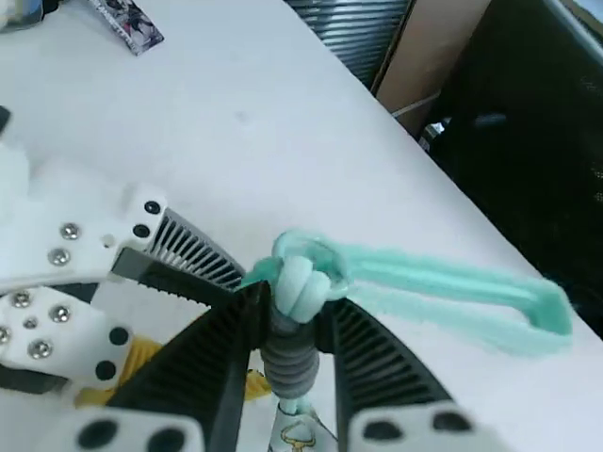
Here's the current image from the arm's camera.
far object the small printed card at [127, 19] vs the point at [185, 361]	small printed card at [127, 19]
farthest of the point at [231, 237] and the point at [413, 382]	point at [231, 237]
the point at [155, 166] distance to camera (centimetres)	39.4
the point at [486, 264] camera distance (centimetres)	47.8
the point at [178, 25] depth (centimetres)	51.4
